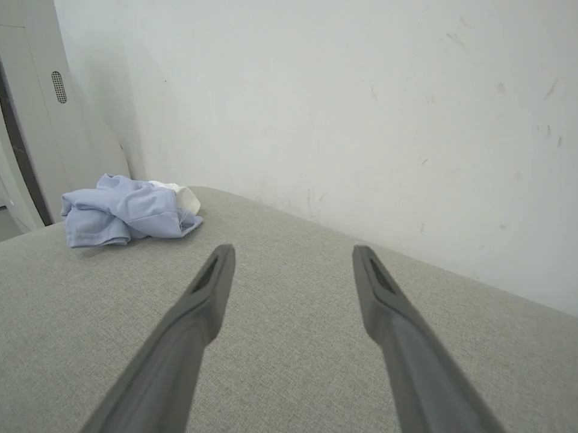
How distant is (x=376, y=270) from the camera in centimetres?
9.3

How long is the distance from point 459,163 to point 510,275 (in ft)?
0.72

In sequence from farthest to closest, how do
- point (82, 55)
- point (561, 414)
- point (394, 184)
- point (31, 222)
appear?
point (82, 55) > point (31, 222) > point (394, 184) > point (561, 414)

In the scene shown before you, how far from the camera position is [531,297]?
1.646 feet

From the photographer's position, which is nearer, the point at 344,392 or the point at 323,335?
the point at 344,392

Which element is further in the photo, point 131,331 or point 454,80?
point 454,80

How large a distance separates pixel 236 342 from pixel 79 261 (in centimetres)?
26.1

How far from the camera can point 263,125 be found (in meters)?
0.72

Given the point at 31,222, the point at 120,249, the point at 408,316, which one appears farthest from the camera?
the point at 31,222

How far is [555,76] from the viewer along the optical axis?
38.8 centimetres

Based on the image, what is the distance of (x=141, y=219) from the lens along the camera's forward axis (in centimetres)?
40.6

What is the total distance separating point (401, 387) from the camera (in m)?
0.07

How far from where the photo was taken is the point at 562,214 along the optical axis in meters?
0.44

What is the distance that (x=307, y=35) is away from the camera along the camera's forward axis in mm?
579

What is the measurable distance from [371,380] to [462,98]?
0.45 meters

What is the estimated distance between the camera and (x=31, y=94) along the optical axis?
77.6 cm

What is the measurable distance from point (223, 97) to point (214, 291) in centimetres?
76.9

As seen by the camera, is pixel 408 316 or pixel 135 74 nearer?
pixel 408 316

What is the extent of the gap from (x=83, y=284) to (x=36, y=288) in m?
0.06

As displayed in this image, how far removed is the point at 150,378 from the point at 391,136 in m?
0.57

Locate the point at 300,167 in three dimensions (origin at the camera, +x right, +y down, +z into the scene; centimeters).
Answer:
(2.8, -11.6, 70.2)

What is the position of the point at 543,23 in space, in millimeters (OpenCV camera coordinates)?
(347, -264, 376)

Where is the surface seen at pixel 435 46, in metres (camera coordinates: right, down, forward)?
(0.235, -0.273, 0.462)
